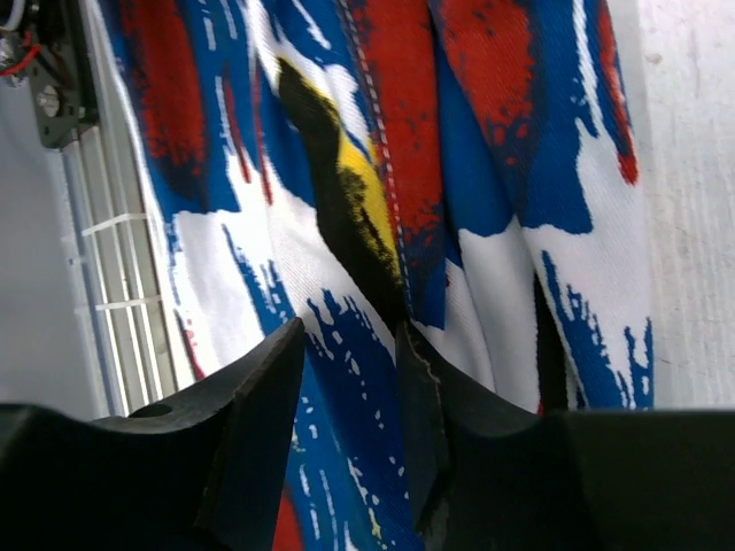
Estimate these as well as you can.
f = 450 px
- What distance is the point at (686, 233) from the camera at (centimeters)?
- 11.3 cm
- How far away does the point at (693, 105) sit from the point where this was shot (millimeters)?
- 109 mm
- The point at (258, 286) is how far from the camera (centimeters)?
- 19.4 cm
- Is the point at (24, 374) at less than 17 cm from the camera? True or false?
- false
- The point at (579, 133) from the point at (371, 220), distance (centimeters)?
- 6.1 cm
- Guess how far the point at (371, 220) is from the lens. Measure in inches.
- 5.4 in
